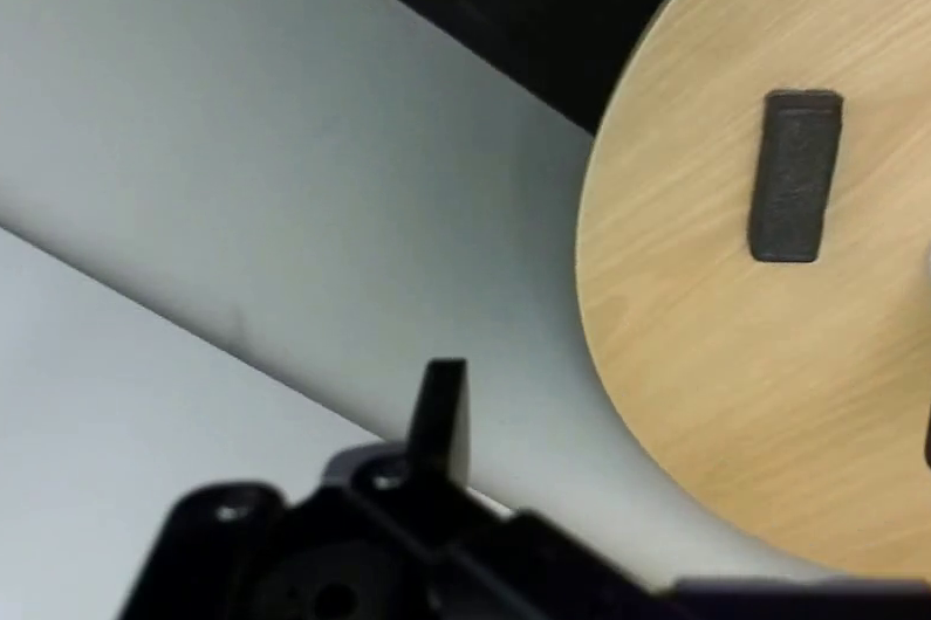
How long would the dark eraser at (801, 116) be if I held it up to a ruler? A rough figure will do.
It comes to about 13 centimetres.

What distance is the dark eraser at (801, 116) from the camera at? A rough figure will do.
I'd say 58 centimetres.

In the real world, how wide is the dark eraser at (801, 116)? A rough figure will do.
Maybe 5 centimetres.

